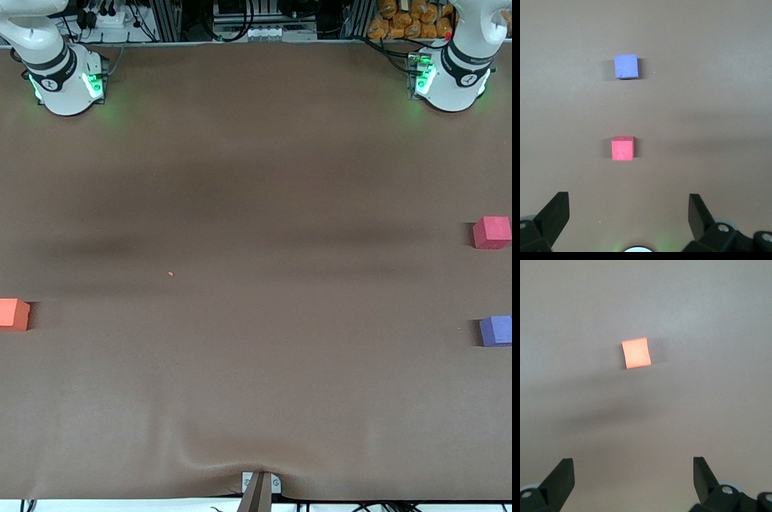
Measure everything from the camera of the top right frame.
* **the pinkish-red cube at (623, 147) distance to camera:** 589 mm
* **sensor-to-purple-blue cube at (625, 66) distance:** 548 mm
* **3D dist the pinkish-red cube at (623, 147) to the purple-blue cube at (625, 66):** 228 mm
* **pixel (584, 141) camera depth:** 645 mm
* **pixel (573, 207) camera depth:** 685 mm
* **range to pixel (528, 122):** 632 mm
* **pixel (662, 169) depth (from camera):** 664 mm
